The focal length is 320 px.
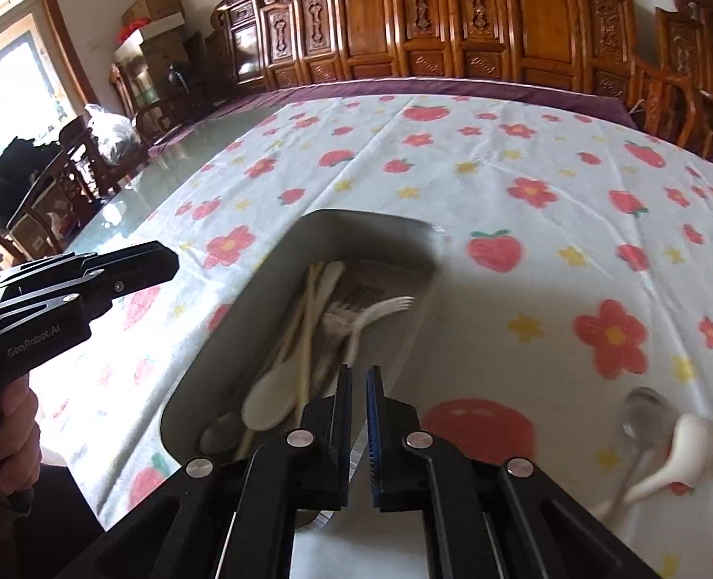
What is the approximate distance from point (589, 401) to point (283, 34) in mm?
1710

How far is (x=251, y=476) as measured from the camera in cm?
6.3

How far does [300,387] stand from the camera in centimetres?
20.3

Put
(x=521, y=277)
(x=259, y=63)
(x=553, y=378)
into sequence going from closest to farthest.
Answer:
(x=553, y=378)
(x=521, y=277)
(x=259, y=63)

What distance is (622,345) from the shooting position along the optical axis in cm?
17.4

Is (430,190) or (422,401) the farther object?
(430,190)

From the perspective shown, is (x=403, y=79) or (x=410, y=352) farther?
(x=403, y=79)

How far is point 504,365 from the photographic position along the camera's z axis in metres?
0.193

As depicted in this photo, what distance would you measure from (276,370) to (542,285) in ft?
0.700

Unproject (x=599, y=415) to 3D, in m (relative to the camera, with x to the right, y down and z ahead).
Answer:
(0.156, 0.080, 0.152)

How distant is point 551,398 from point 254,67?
6.022ft

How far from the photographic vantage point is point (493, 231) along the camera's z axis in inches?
10.70

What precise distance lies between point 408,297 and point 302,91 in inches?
51.74

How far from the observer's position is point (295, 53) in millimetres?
1200

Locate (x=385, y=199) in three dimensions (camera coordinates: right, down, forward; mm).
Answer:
(30, -96, 334)

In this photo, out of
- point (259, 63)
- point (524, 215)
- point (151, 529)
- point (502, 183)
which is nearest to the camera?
point (151, 529)

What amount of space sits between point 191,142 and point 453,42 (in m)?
0.964

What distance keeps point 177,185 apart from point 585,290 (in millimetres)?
651

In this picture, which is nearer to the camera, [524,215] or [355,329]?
[355,329]

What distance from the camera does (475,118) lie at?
0.436 meters

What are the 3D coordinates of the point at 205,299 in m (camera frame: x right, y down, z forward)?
(-0.151, 0.009, 0.297)

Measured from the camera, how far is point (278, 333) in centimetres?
24.8

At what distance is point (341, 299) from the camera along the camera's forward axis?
0.842 ft
